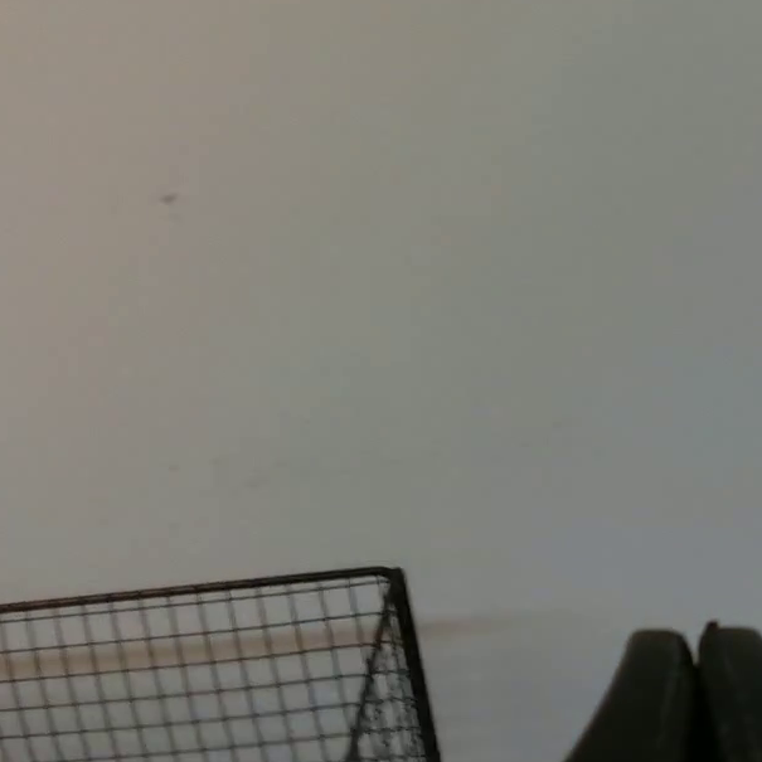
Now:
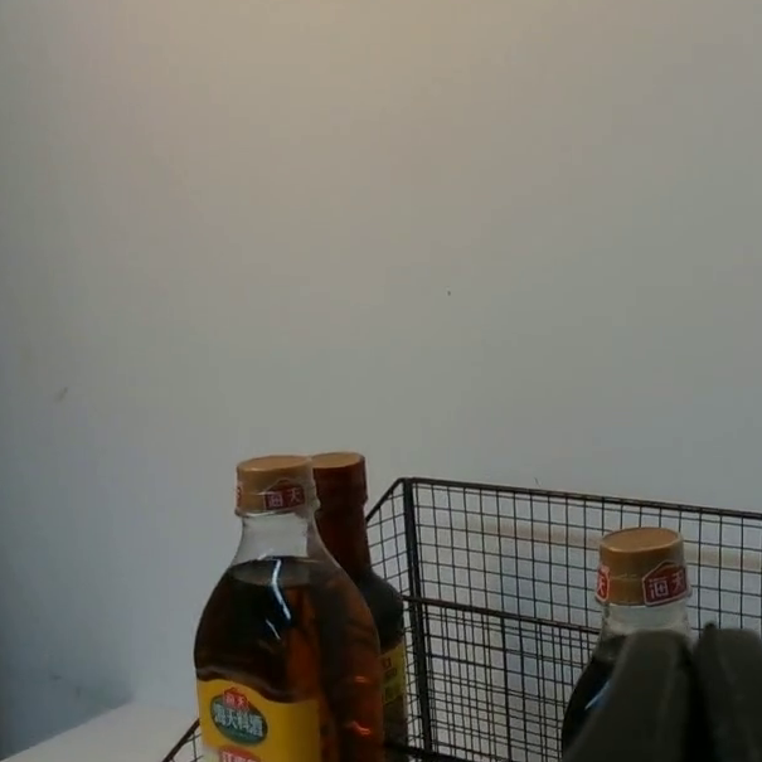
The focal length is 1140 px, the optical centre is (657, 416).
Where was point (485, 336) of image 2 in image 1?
out of view
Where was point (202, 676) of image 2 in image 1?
out of view
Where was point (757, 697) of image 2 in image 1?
on the gripper
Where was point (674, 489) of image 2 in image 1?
[59, 580]
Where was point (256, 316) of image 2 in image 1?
out of view
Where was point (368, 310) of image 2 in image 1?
out of view
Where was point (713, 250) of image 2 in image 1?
[40, 261]
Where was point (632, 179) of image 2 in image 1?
out of view
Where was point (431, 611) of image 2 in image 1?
out of view
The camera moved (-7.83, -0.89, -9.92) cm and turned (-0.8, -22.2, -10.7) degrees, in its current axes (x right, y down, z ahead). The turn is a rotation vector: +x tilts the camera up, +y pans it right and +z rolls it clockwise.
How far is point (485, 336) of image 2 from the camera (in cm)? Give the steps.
Same point in image 1: out of view, so can't triangulate
Estimated depth ≈ 77.0 cm
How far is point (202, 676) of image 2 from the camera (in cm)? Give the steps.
Same point in image 1: out of view, so can't triangulate
Estimated depth ≈ 54.0 cm
